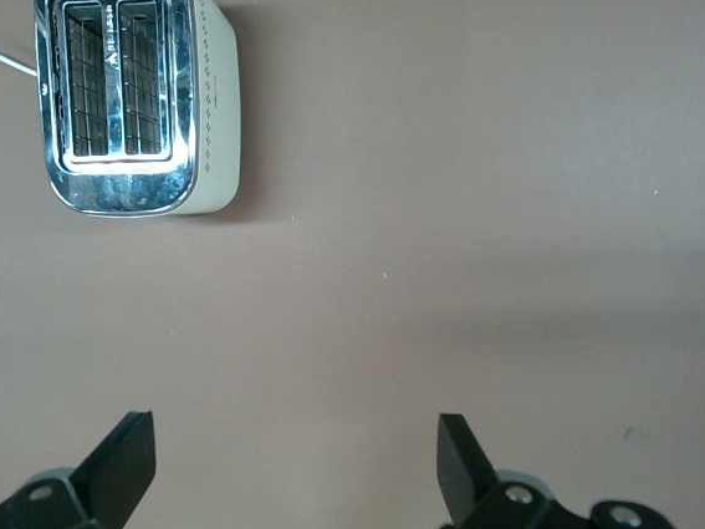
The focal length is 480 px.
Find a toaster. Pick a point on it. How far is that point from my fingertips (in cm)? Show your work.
Where the fingertips would meet: pixel (295, 442), depth ≈ 16.4 cm
Toaster: pixel (138, 65), depth ≈ 48.1 cm
Ahead = object depth − fingertip depth = 48.1 − 16.4 = 31.7 cm
Right of the fingertips ≈ -17.8 cm
Down from the fingertips ≈ -25.8 cm
Distance = √(ahead² + right² + down²) = √(31.7² + (-17.8)² + (-25.8)²) = 44.6 cm
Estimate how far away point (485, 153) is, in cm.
59.4
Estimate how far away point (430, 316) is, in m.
0.618
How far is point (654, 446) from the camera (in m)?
0.608
